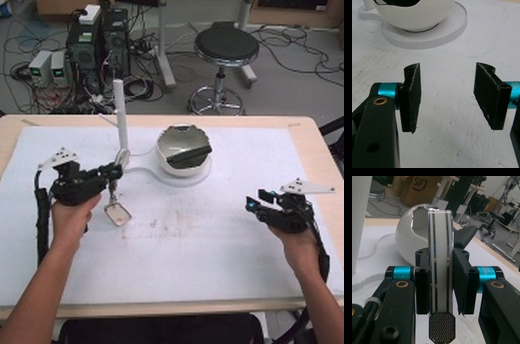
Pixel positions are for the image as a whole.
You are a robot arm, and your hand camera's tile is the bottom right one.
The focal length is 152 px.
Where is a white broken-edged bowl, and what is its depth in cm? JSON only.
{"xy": [410, 235], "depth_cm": 23.9}
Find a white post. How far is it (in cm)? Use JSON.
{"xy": [354, 225], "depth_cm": 18.0}
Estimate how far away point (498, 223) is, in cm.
426.2
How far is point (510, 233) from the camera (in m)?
4.176
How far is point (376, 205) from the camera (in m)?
2.121
